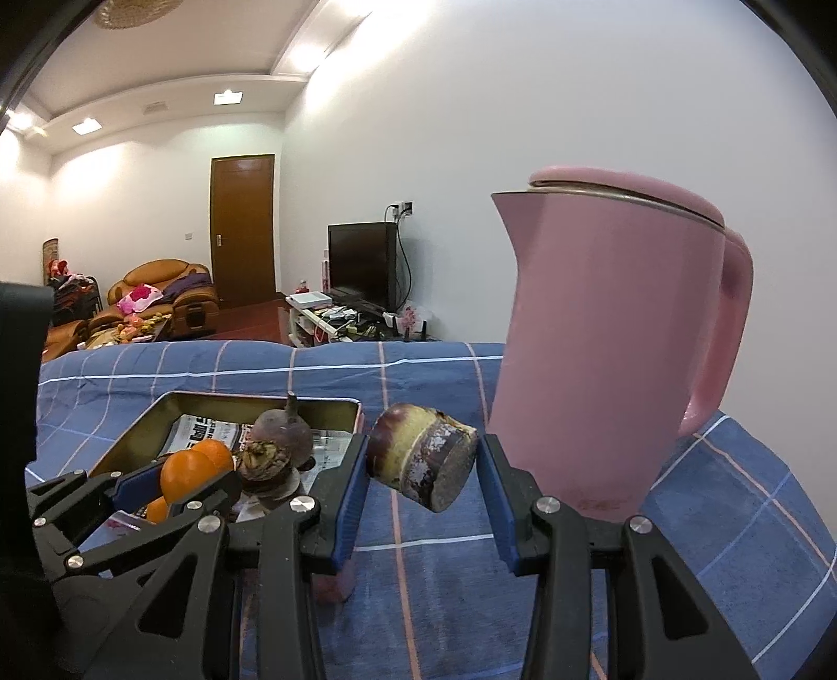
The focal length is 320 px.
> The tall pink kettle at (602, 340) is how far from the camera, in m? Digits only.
0.130
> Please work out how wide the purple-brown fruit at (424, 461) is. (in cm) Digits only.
3.7
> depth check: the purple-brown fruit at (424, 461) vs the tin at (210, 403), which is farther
tin
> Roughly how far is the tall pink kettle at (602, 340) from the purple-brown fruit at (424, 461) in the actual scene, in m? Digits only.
0.097
